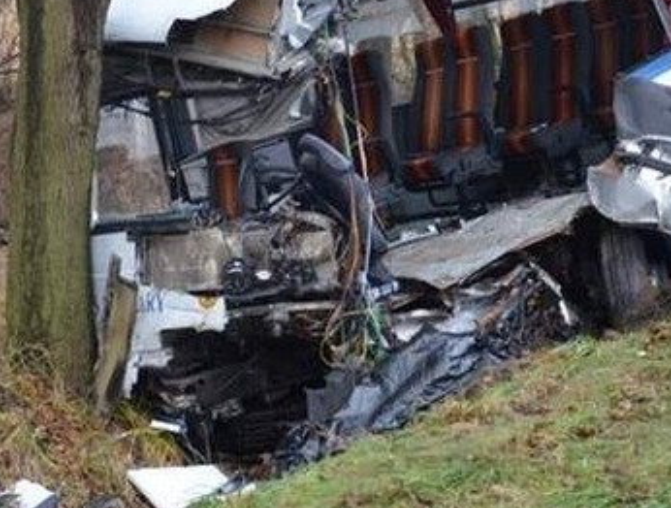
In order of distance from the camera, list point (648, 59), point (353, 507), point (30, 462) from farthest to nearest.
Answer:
point (648, 59) → point (30, 462) → point (353, 507)

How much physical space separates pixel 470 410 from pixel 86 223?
3.48m

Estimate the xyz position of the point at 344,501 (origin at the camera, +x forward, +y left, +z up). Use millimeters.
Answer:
(4848, -29, -807)

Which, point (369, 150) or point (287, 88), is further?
point (369, 150)

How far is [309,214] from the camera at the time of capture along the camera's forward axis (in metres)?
8.14

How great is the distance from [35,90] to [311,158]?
5.50 ft

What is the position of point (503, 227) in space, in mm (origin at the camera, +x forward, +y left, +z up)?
(8589, -980, 153)

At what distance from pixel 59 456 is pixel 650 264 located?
136 inches

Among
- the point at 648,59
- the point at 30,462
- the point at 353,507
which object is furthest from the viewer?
the point at 648,59

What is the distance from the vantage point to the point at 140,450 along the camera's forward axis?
822 cm

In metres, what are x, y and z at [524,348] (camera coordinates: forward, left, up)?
(8.01, -1.03, -0.51)

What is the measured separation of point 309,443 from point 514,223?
198cm

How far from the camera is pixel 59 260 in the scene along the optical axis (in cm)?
867

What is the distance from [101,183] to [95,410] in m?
1.44

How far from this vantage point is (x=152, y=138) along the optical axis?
8930mm

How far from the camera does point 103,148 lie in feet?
29.8

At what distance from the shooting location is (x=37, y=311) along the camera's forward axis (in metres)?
8.69

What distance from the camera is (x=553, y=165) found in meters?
10.5

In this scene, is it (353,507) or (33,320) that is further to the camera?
(33,320)

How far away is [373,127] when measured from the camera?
10041 mm

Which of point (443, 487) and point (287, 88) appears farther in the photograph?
point (287, 88)

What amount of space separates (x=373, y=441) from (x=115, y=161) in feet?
11.9

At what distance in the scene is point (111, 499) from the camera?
750 cm
